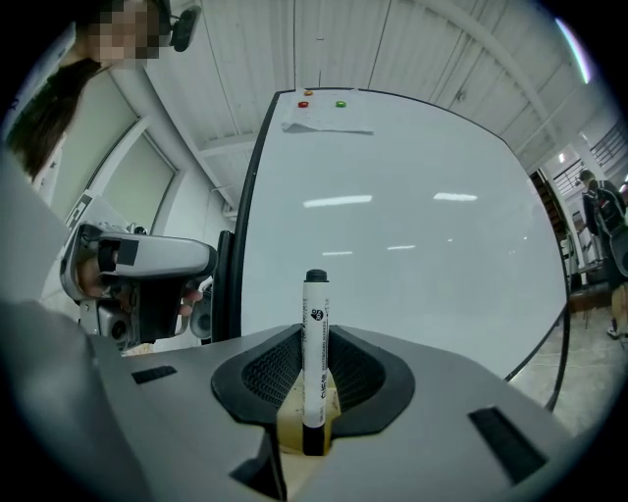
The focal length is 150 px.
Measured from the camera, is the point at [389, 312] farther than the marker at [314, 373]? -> Yes.
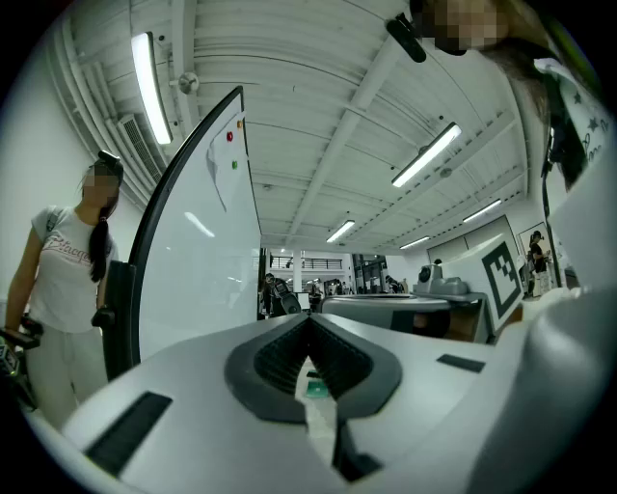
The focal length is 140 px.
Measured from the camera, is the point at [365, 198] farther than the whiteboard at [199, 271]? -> Yes.
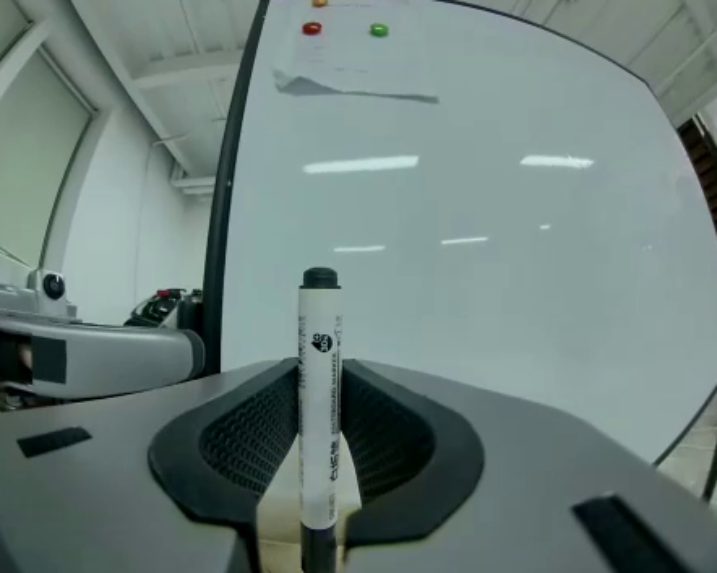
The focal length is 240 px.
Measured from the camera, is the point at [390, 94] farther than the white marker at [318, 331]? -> Yes.
